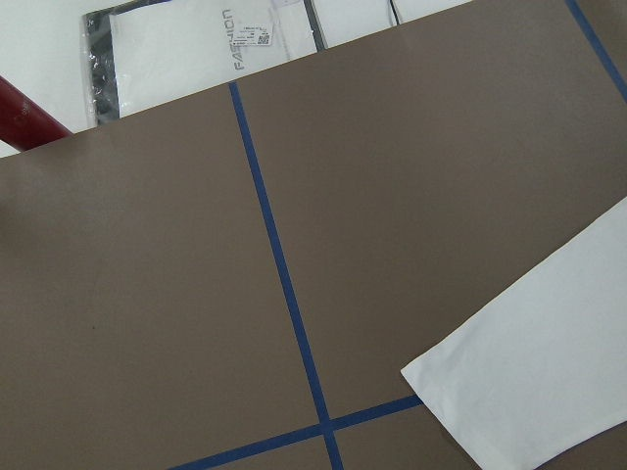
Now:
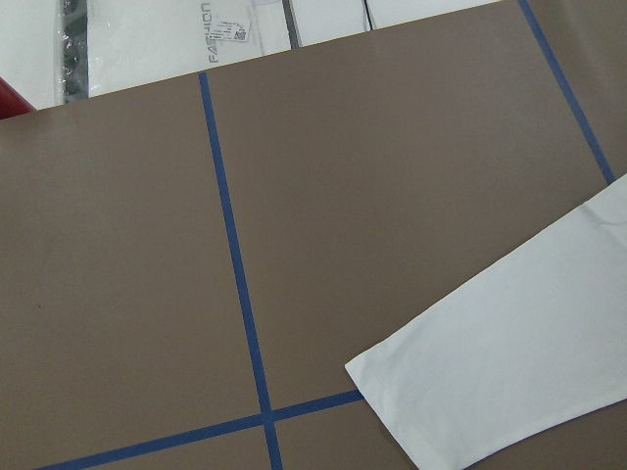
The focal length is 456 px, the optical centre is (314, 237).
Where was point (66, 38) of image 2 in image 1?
[92, 58]
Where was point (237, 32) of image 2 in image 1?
[261, 37]
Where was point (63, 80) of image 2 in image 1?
[93, 100]
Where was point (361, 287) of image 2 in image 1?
[411, 289]
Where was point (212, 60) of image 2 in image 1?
[237, 67]
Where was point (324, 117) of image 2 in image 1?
[359, 117]
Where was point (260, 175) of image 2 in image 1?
[298, 182]
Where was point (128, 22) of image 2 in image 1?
[152, 36]
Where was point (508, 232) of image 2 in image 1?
[561, 223]
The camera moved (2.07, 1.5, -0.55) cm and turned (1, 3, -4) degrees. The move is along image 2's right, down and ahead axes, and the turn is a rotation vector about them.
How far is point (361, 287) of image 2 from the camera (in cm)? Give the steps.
In image 1: (411, 289)
Lens distortion: small
With the camera's turn undone = (411, 289) rotated by (-1, -3, 4) degrees = (382, 302)
Shift in x = 382 - 361 = 21 px
Pixels from centre = 382 - 314 = 68 px
Depth = (focal length × move right - pixels from centre × move ahead) / shift = (456 × 2.07 - 68 × (-0.55)) / 21 = (943.92 - (-37.4)) / 21 = 981.32 / 21 = 46.7 cm
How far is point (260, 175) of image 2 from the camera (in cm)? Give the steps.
In image 1: (298, 182)
Lens distortion: small
With the camera's turn undone = (298, 182) rotated by (-1, -3, 4) degrees = (278, 188)
Shift in x = 278 - 260 = 18 px
Pixels from centre = 278 - 314 = -36 px
Depth = (focal length × move right - pixels from centre × move ahead) / shift = (456 × 2.07 - (-36) × (-0.55)) / 18 = (943.92 - 19.8) / 18 = 924.12 / 18 = 51.3 cm
